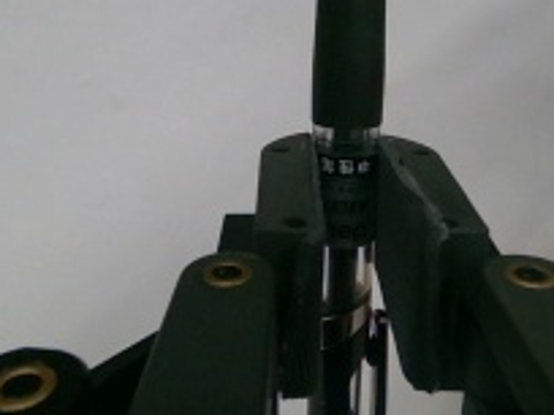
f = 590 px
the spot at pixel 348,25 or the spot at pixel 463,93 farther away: the spot at pixel 463,93
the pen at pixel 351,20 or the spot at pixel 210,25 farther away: the spot at pixel 210,25
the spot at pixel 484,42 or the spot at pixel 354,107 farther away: the spot at pixel 484,42
